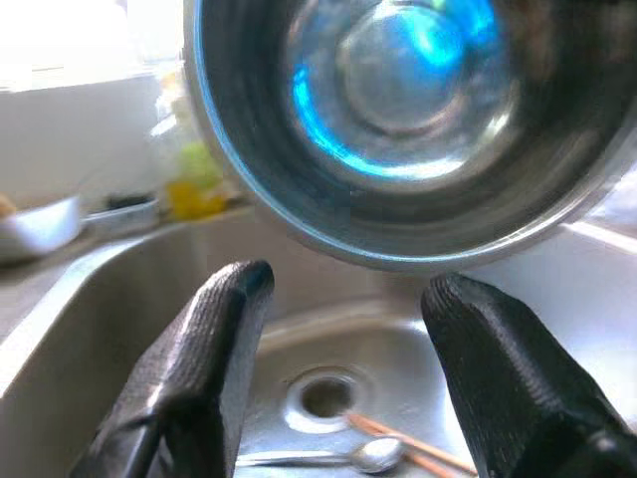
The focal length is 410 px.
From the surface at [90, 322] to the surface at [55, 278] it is 73 mm.
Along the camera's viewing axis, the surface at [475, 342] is 76 mm out.
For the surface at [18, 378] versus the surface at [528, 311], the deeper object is the surface at [18, 378].
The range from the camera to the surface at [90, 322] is 356 mm.
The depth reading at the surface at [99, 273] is 398 mm.
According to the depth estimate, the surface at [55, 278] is 390 mm from the camera.
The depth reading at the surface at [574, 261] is 349 mm.
